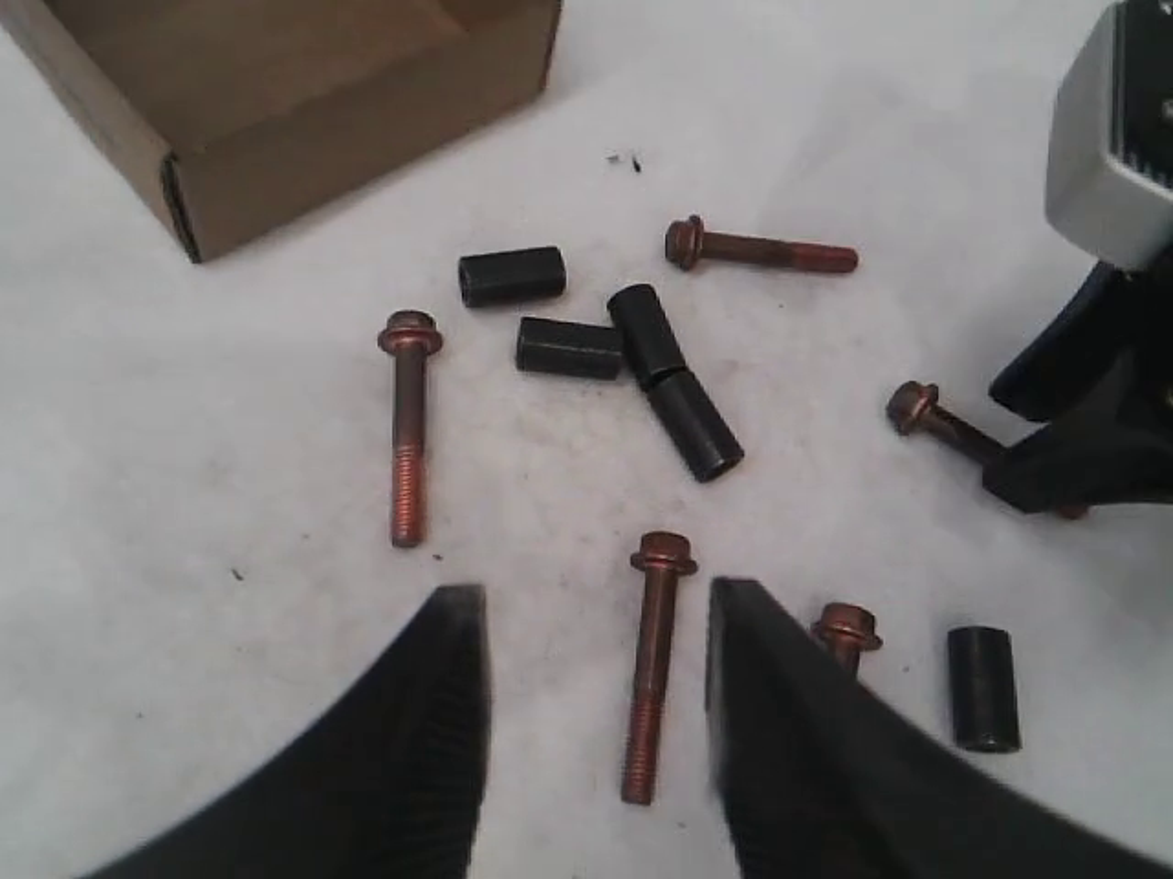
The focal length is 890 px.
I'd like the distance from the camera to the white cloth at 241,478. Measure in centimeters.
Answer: The camera is 25.5 centimeters from the white cloth at 241,478.
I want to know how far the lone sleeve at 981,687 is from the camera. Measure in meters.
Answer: Looks like 0.258 meters.
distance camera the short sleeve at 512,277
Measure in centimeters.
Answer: 28.7 centimeters or so.
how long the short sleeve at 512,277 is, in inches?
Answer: Probably 1.4 inches.
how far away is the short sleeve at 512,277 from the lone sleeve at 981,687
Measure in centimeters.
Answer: Roughly 18.5 centimeters in a straight line.
